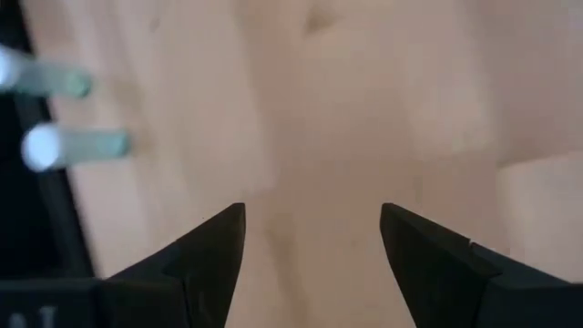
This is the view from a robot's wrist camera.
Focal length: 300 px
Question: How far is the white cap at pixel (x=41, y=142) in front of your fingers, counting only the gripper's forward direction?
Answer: Around 7.9 centimetres to go.

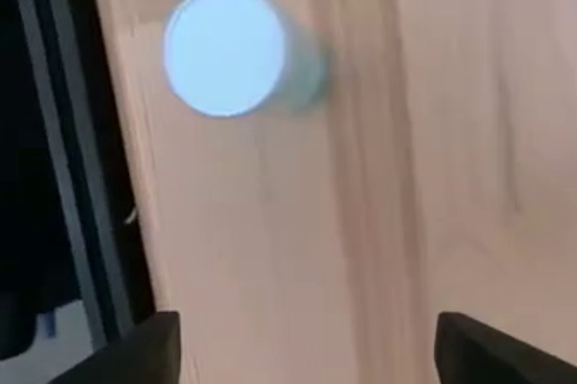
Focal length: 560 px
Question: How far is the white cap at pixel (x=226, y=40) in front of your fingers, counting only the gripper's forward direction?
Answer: Around 1.9 centimetres to go.

